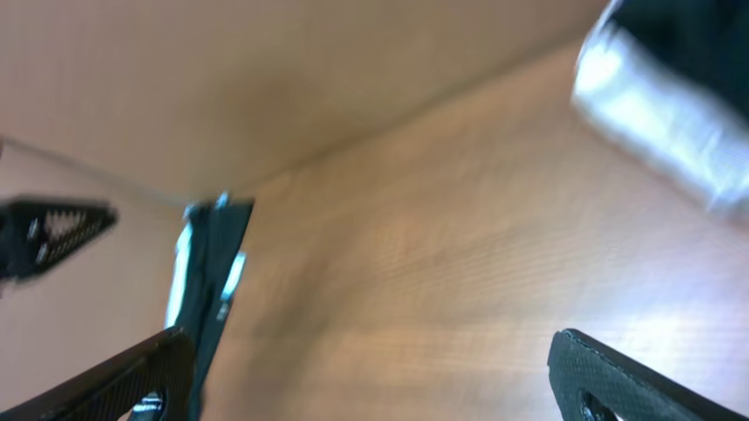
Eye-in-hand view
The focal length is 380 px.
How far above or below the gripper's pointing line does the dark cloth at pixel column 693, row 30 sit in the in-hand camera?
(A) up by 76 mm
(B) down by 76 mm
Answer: A
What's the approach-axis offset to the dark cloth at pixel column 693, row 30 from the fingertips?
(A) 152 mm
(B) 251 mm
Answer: B
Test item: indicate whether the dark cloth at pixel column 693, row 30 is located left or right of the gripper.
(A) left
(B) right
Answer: B
